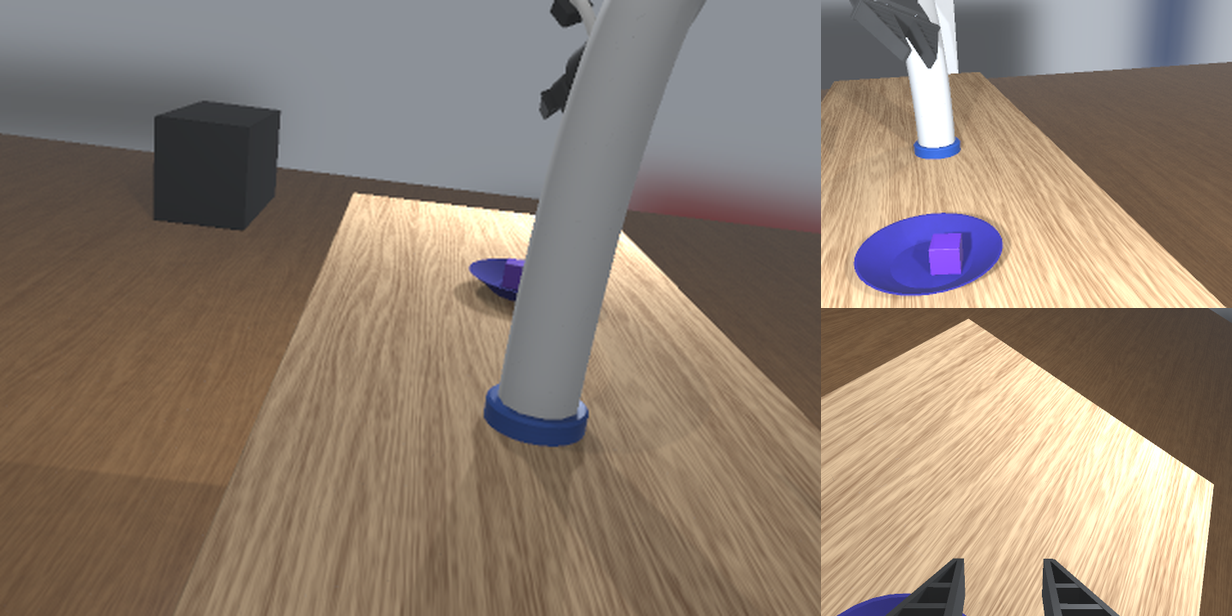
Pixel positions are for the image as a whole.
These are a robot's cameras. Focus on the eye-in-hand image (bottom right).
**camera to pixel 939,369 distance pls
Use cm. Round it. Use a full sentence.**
From the viewpoint of this photo, pixel 939,369 is 55 centimetres away.

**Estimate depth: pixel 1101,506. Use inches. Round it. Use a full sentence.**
In this image, the depth of pixel 1101,506 is roughly 20 inches.

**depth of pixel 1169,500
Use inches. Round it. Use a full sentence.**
The distance from the camera to pixel 1169,500 is 23 inches.

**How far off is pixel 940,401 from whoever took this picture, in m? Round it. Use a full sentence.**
In camera coordinates, pixel 940,401 has a depth of 0.51 metres.

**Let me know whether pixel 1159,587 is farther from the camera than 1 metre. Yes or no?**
no

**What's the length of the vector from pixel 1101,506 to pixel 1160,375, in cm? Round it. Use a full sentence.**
From pixel 1101,506 to pixel 1160,375 it is 223 centimetres.

